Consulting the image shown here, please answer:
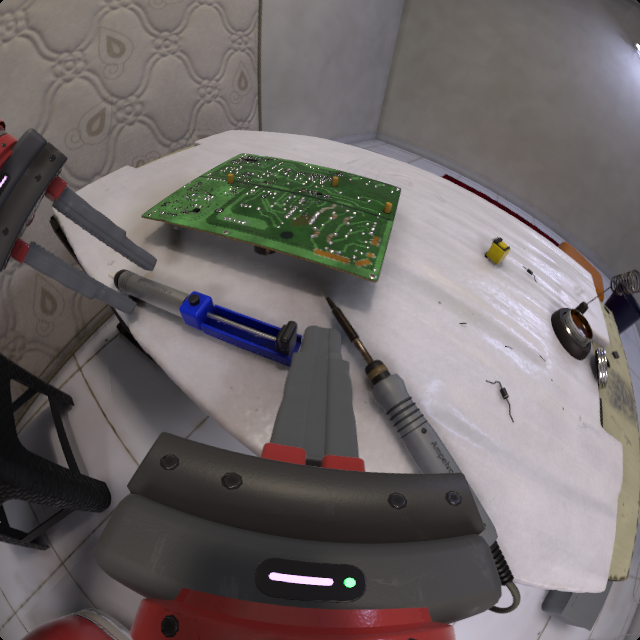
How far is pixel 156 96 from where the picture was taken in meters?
0.490

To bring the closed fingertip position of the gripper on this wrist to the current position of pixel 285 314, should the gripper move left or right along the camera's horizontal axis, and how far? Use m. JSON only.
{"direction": "left", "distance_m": 0.027}

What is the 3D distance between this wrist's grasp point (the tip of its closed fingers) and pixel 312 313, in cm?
4.5

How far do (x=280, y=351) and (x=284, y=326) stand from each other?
0.016 meters

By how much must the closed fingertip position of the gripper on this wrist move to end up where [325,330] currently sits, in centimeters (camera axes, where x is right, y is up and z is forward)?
(0.2, 0.6, -0.8)

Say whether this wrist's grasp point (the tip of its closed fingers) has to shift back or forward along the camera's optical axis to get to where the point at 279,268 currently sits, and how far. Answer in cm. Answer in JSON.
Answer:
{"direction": "forward", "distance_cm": 6.9}

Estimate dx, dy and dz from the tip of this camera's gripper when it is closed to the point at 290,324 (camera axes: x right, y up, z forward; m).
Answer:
(-0.019, 0.009, -0.001)

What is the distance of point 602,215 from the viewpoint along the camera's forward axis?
1304mm

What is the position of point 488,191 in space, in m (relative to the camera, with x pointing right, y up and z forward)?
(1.511, 1.152, 1.916)

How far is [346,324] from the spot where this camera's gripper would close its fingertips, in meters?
0.030

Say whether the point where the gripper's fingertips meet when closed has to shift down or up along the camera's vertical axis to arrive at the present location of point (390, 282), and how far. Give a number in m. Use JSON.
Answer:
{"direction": "up", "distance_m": 0.047}

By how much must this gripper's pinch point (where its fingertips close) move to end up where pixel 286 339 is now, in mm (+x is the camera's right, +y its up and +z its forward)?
(-21, 0, -7)

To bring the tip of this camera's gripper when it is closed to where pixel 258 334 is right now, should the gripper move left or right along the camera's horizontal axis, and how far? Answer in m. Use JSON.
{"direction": "left", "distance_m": 0.042}

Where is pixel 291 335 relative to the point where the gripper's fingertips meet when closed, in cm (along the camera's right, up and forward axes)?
(-1.8, 0.3, -0.4)

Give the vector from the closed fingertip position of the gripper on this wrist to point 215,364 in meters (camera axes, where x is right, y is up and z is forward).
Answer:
(-0.071, -0.018, 0.005)

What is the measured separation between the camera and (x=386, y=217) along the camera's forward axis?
262 millimetres

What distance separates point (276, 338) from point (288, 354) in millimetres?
15

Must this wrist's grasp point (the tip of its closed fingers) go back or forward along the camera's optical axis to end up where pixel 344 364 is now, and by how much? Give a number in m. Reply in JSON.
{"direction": "back", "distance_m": 0.042}

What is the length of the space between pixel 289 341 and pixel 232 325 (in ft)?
0.154

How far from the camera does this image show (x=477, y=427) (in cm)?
16.3
